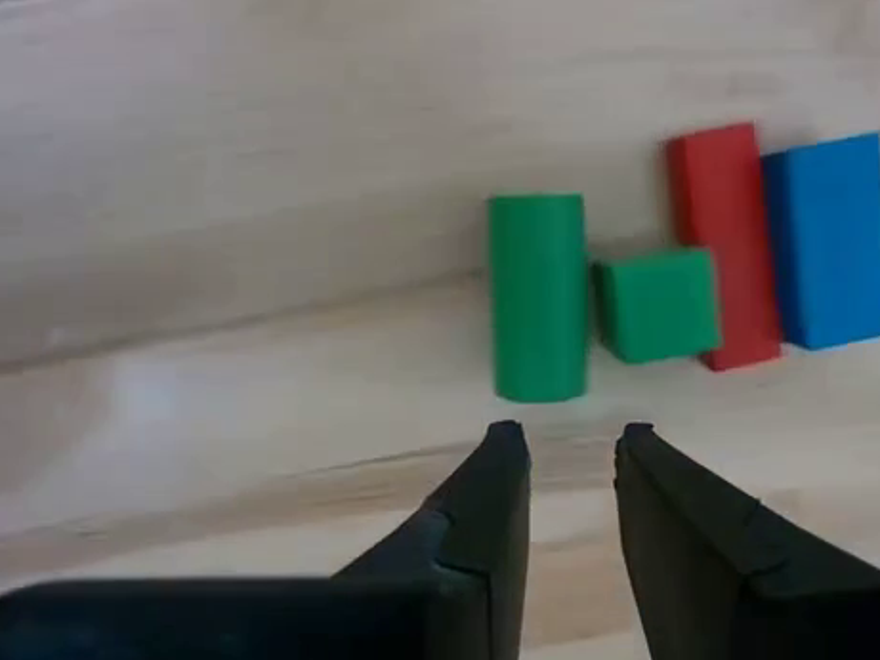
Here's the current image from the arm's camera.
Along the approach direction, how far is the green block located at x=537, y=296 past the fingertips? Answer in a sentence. In the pointing direction, the distance still to close between the jaws and the green block located at x=537, y=296 is 2.8 in.
